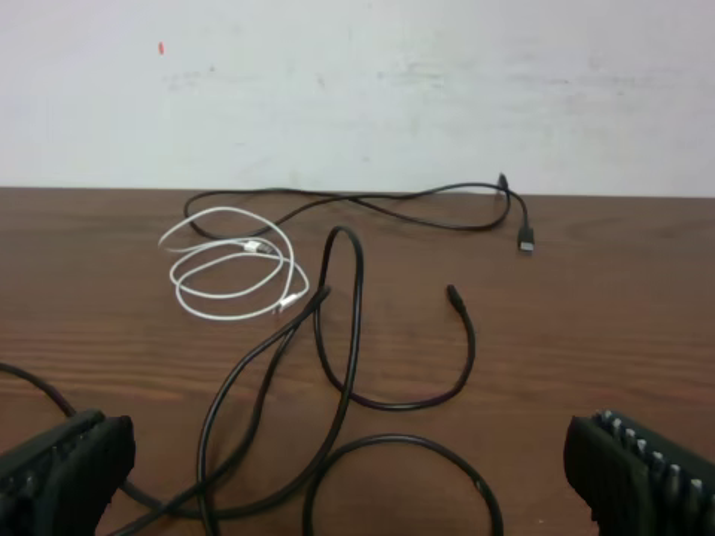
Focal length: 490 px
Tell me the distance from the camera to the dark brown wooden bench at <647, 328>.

The camera is 0.396 m from the dark brown wooden bench at <647, 328>.

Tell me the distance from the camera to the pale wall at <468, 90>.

The camera is 0.557 m from the pale wall at <468, 90>.

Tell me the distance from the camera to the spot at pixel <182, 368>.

The camera is 0.342 m from the spot at pixel <182, 368>.

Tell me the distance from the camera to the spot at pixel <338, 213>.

The camera is 0.563 m from the spot at pixel <338, 213>.

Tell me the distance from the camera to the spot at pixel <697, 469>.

The camera is 0.070 m from the spot at pixel <697, 469>.

